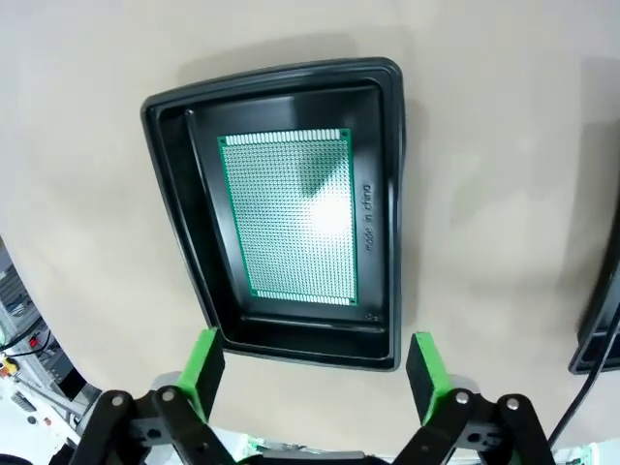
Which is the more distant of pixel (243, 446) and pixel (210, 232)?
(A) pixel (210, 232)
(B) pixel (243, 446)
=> B
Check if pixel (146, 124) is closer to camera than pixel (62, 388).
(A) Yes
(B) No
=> A
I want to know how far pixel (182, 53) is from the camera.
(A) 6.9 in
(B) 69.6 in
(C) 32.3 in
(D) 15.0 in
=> A
